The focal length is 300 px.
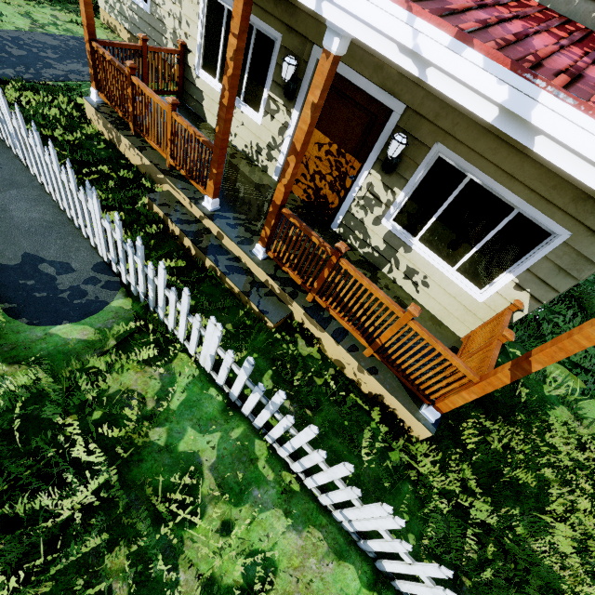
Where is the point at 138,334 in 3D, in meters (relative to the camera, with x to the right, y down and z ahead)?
(-1.92, 0.44, 3.59)

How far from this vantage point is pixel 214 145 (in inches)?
161

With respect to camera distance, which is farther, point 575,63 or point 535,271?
point 535,271

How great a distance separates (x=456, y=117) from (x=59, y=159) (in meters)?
6.12

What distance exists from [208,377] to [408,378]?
2.49 m

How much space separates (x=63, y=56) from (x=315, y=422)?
961cm

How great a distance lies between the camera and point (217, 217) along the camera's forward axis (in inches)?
187

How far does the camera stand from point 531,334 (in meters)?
6.08

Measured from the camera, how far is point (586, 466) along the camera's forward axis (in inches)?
183

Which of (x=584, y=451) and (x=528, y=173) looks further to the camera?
(x=584, y=451)

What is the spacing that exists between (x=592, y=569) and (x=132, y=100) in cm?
917

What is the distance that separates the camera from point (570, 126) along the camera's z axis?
5.95 ft

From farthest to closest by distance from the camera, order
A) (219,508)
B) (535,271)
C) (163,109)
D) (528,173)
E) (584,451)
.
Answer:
(584,451) → (163,109) → (535,271) → (528,173) → (219,508)

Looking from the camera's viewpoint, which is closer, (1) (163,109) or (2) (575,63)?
(2) (575,63)

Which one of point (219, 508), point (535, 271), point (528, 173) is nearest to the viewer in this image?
point (219, 508)

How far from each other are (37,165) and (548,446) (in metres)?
8.84

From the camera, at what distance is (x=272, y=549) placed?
2.83 metres

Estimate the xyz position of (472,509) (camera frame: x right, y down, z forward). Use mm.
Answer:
(2123, 2573, 3604)

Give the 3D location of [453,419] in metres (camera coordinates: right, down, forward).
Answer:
(2.31, 1.81, 4.41)

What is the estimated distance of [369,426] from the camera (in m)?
3.88

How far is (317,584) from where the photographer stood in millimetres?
2773

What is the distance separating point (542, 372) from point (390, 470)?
4.39 metres

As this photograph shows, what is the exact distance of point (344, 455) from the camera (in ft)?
11.6
